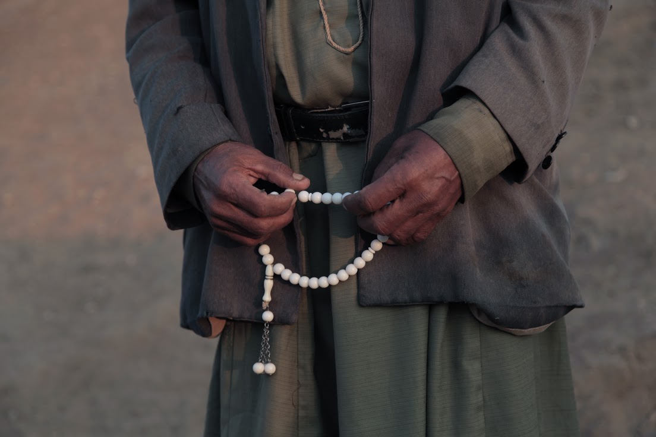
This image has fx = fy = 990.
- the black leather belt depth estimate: 110.1 centimeters
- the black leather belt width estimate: 3.6 centimeters
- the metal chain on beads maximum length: 5.1 centimeters
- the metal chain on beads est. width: 1.2 centimeters
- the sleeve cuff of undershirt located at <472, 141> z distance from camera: 100.9 centimeters
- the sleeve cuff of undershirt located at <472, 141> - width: 8.4 centimeters
